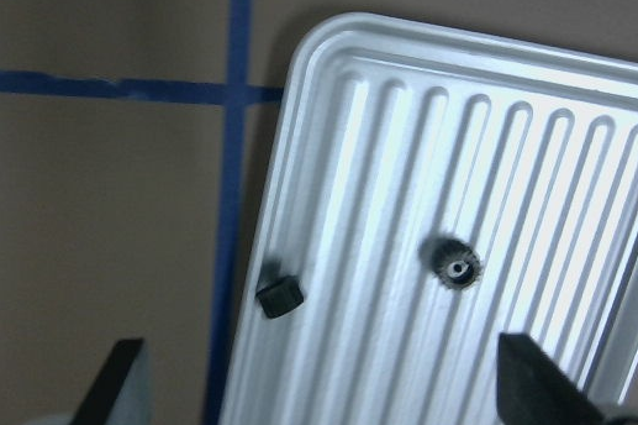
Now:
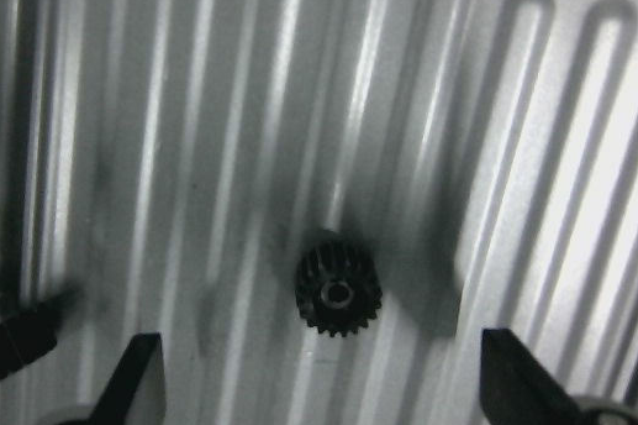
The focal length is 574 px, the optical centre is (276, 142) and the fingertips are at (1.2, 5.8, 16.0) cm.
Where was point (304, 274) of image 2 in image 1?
[440, 257]
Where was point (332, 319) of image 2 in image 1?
[453, 281]
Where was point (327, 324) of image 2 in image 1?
[450, 284]
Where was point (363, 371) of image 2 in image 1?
[462, 312]
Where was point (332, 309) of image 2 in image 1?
[453, 276]
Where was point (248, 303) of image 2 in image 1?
[404, 273]
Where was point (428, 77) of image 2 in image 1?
[509, 155]
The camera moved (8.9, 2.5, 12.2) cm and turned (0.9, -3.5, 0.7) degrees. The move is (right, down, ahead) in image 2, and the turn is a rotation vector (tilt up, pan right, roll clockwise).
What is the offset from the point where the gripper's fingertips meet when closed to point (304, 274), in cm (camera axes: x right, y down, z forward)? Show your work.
Same point in image 1: (440, 257)
Lens distortion: small
With the camera's turn undone = (440, 257) rotated by (-0.9, 3.5, -0.7) degrees = (481, 267)
Parallax in x = 481 − 304 = 177 px
Pixels from centre = 481 − 276 = 205 px
Depth = (focal length × move right − pixels from centre × move ahead) / parallax = (574 × 8.9 − 205 × 12.2) / 177 = (5108.6 − 2501) / 177 = 2607.6 / 177 = 14.7 cm
Right of the camera = (x − centre x) × depth / focal length = (304 − 276) × 14.7 / 574 = 0.7 cm
Down from the camera = (y − centre y) × depth / focal length = (274 − 142) × 14.7 / 574 = 3.4 cm
From the fingertips = (right, down, depth) − fingertips = (0.7, 3.4, 14.7) − (1.2, 5.8, 16.0) = (-0.5, -2.4, -1.3) cm
Would closing now pinch that exact spot? no
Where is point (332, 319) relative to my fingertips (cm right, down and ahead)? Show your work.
Same point in image 1: (453, 281)
Lens distortion: small
With the camera's turn undone = (453, 281) rotated by (-0.9, 3.5, -0.7) degrees = (495, 291)
Parallax in x = 495 − 332 = 163 px
Pixels from centre = 495 − 276 = 219 px
Depth = (focal length × move right − pixels from centre × move ahead) / parallax = (574 × 8.9 − 219 × 12.2) / 163 = (5108.6 − 2671.8) / 163 = 2436.8 / 163 = 14.9 cm
Right of the camera = (x − centre x) × depth / focal length = (332 − 276) × 14.9 / 574 = 1.5 cm
Down from the camera = (y − centre y) × depth / focal length = (319 − 142) × 14.9 / 574 = 4.6 cm
From the fingertips = (right, down, depth) − fingertips = (1.5, 4.6, 14.9) − (1.2, 5.8, 16.0) = (0.3, -1.2, -1.1) cm
Would closing now pinch that exact spot? maybe
